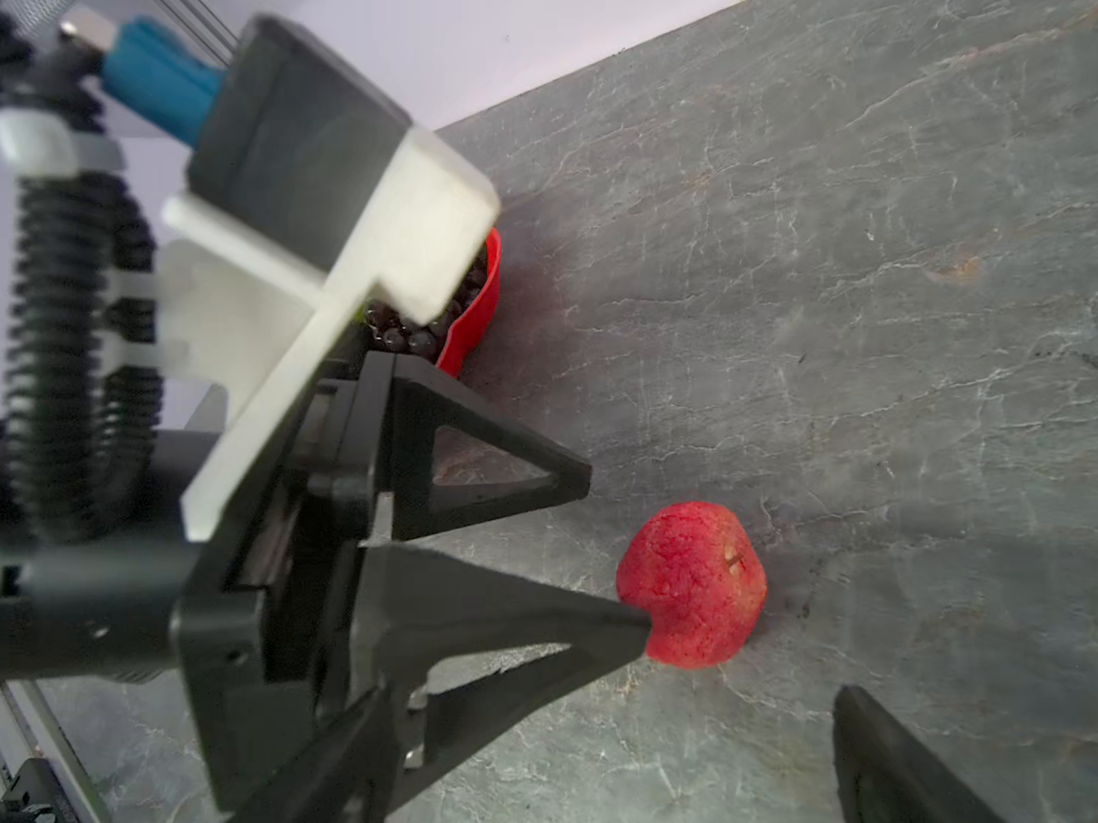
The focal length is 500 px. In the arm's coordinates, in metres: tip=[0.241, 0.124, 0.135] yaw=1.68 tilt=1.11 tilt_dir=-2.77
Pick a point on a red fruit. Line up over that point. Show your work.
Red fruit: at (691, 572)
Where the gripper would land: (765, 744)
Error right in the picture ≈ -0.004 m
Error up in the picture ≈ 0.047 m
Picture right, in the arm's axes = (cos(yaw), sin(yaw)) = (cos(1.68), sin(1.68)) = (-0.109, 0.994)
Picture up, in the arm's axes = (-sin(yaw), cos(yaw)) = (-0.994, -0.109)
Move = error right × picture right + error up × picture up = -0.004 × (-0.109, 0.994) + 0.047 × (-0.994, -0.109) = (-0.046, -0.009) m
Target = tip + move = (0.241, 0.124) + (-0.046, -0.009) = (0.195, 0.115) m
Length of the move = √((-0.046)² + (-0.009)²) = 0.047 m
Lined up to begin with (within 0.02 m)? 0.047 ≥ 0.02, so no
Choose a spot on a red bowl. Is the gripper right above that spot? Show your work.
Red bowl: at (463, 337)
Where the gripper would land: (765, 744)
Error right in the picture ≈ -0.156 m
Error up in the picture ≈ 0.228 m
Picture right, in the arm's axes = (cos(yaw), sin(yaw)) = (cos(1.68), sin(1.68)) = (-0.109, 0.994)
Picture up, in the arm's axes = (-sin(yaw), cos(yaw)) = (-0.994, -0.109)
Move = error right × picture right + error up × picture up = -0.156 × (-0.109, 0.994) + 0.228 × (-0.994, -0.109) = (-0.210, -0.180) m
Target = tip + move = (0.241, 0.124) + (-0.210, -0.180) = (0.031, -0.056) m
Length of the move = √((-0.210)² + (-0.180)²) = 0.277 m
Lined up (within 0.02 m)? 0.277 ≥ 0.02, so no
